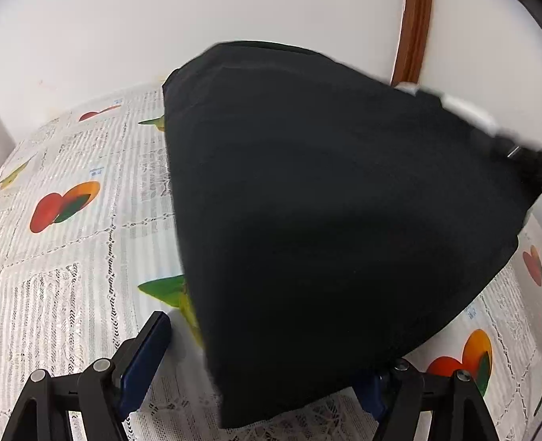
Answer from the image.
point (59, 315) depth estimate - 105 mm
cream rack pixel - no cream rack visible
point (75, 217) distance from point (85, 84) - 363 mm
